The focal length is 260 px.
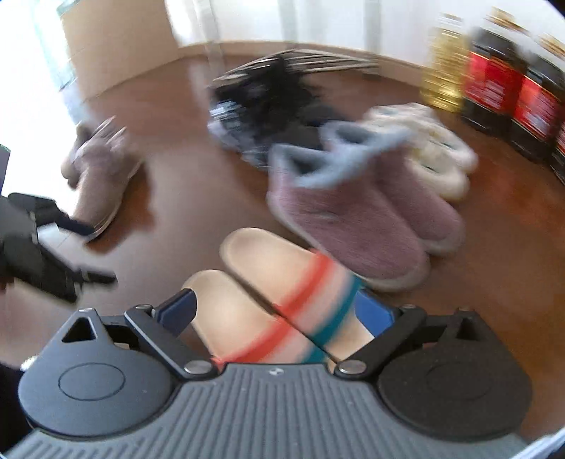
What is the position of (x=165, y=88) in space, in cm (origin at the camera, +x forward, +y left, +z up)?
(99.1, 54.6, 66.9)

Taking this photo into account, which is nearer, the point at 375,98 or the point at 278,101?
the point at 278,101

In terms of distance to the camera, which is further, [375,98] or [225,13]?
[225,13]

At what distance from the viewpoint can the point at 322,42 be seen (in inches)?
31.53

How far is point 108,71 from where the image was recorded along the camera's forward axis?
1.151m

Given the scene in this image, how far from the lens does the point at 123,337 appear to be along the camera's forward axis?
78mm

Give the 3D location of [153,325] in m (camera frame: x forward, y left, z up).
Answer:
(0.076, 0.044, -0.031)

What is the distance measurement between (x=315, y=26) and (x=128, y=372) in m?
1.088

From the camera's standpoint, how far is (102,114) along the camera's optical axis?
979mm

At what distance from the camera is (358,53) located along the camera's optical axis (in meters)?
0.742

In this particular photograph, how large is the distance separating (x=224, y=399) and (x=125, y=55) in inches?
72.01

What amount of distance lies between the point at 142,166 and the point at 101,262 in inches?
11.18

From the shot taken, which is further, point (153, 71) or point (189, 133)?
point (153, 71)

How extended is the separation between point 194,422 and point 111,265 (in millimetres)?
473

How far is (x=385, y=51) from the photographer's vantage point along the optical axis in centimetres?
66.7

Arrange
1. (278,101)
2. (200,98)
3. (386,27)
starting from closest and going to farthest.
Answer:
(278,101) < (386,27) < (200,98)

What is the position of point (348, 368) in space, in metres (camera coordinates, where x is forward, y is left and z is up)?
(0.058, -0.016, -0.034)

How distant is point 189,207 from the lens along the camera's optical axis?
468mm

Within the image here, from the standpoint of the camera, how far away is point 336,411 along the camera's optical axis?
0.044 metres

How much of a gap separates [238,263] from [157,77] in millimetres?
1394

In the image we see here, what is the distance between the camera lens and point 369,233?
30.6 centimetres

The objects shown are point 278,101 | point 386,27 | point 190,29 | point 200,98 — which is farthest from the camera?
point 190,29

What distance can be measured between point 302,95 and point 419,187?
280 mm
